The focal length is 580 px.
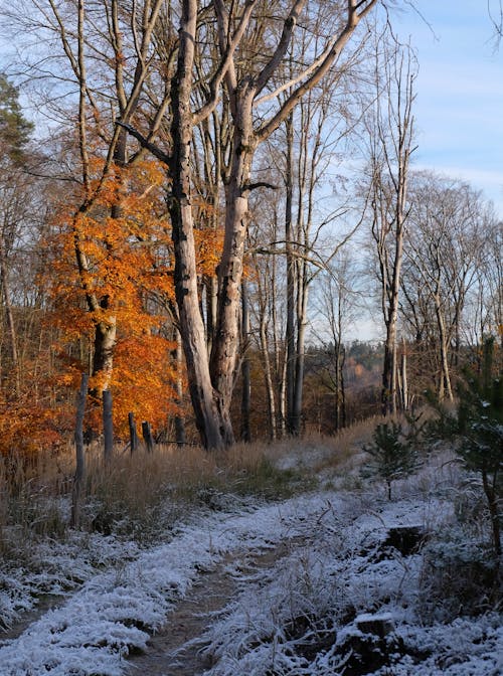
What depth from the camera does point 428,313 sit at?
37125 mm

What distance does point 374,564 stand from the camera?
11.4 ft

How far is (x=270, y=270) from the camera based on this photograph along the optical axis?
29281 millimetres

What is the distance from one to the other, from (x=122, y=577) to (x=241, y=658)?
1619 millimetres

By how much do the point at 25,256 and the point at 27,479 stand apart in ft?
63.2

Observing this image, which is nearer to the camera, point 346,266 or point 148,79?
point 148,79

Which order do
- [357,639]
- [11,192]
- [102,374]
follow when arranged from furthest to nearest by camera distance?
[11,192], [102,374], [357,639]

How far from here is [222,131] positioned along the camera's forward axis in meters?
18.2

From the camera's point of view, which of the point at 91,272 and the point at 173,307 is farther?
the point at 173,307

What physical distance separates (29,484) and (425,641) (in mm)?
4563

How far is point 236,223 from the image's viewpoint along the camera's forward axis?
10.9 m

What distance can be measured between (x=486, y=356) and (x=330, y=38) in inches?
423

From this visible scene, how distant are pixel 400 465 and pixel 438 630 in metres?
3.83

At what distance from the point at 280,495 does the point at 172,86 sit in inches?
279

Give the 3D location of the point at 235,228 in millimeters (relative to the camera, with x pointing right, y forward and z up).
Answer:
(-294, 10875, 2057)

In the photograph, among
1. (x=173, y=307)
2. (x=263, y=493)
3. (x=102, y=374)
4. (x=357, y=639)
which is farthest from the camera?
(x=173, y=307)

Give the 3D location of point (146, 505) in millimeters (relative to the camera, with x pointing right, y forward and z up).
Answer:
(-1114, 6117, -1775)

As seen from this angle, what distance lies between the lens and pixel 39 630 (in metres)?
3.38

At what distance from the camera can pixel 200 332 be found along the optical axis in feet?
33.9

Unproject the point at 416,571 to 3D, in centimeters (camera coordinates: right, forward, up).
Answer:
(89, 311, -126)

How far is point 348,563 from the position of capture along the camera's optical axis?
367 centimetres

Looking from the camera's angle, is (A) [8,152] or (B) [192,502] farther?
(A) [8,152]

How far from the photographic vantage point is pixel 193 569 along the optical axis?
4820 millimetres
